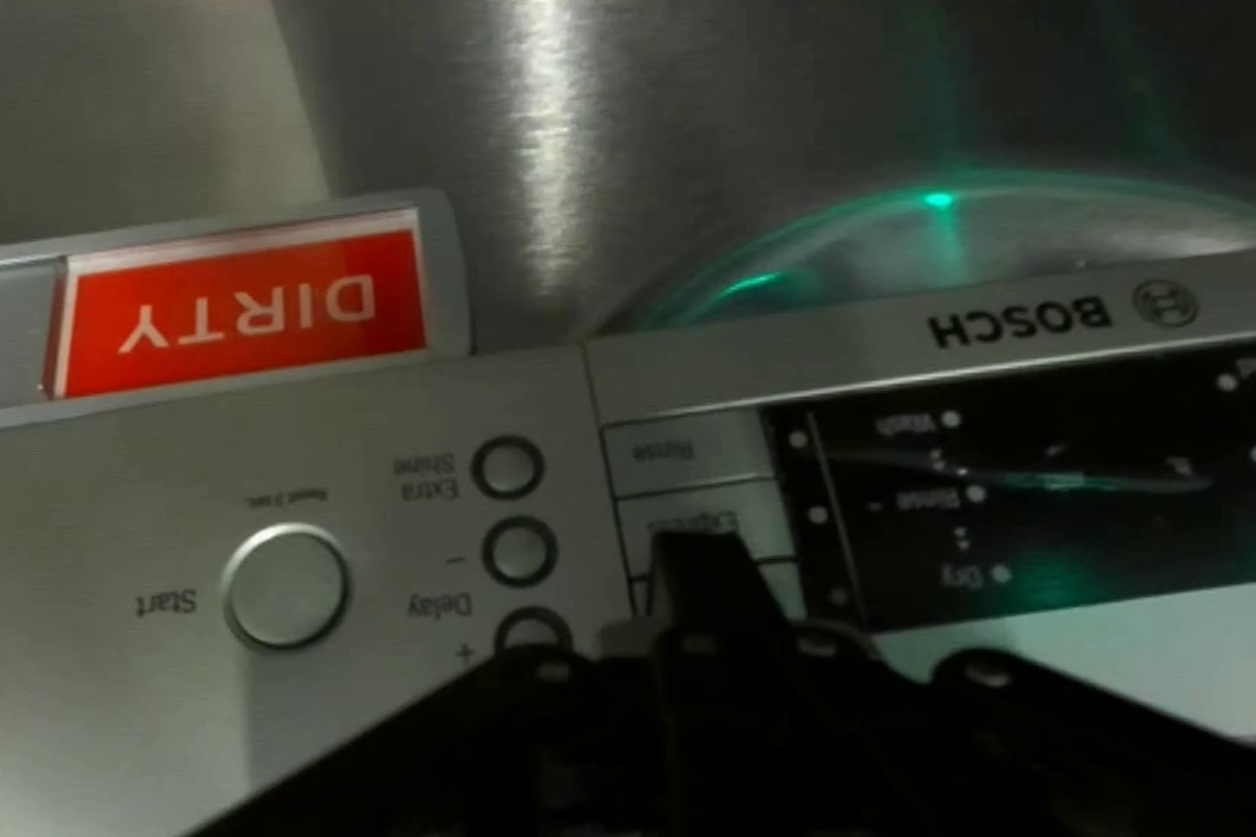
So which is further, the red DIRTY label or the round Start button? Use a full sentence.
Comparing the round Start button and the red DIRTY label, the more distant object is the red DIRTY label.
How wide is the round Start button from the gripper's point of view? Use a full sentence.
A grasp on the round Start button requires a jaw opening of about 23 millimeters.
